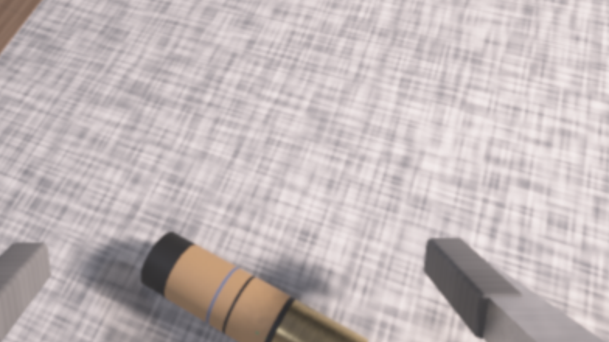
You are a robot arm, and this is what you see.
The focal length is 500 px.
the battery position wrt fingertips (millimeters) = 5 to the right, then 15 down, then 2 back
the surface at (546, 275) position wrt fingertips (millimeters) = 94 to the right, then 14 down, then 16 forward
